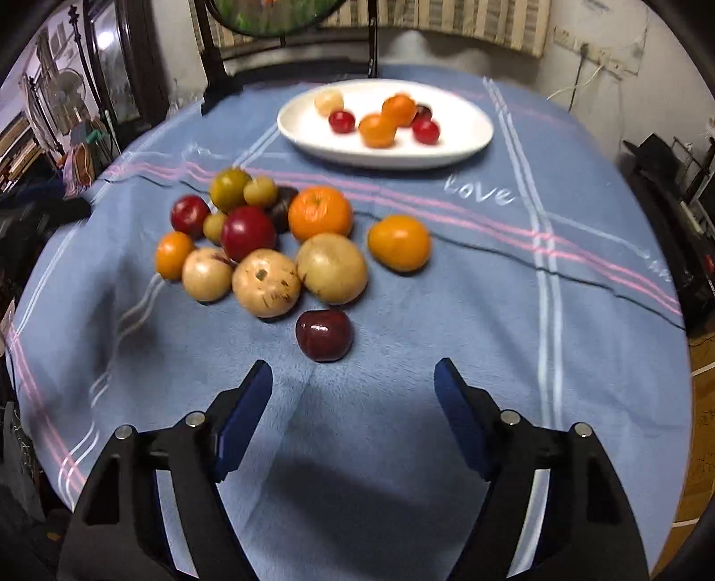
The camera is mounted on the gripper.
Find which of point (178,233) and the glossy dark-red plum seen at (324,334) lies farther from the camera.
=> point (178,233)
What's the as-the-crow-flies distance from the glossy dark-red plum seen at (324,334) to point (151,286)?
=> approximately 170 millimeters
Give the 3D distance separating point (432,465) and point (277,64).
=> approximately 638 millimeters
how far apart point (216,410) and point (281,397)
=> approximately 74 millimeters
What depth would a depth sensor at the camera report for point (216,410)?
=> approximately 76 millimeters
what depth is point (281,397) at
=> approximately 146 millimeters
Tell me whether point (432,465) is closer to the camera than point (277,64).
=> yep
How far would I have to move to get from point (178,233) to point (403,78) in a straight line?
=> approximately 486 millimeters
